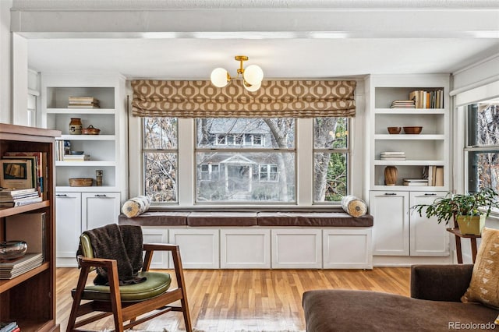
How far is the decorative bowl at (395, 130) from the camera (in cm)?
525.4
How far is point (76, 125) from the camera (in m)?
5.281
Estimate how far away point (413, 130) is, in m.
5.246
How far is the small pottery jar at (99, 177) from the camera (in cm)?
536.7
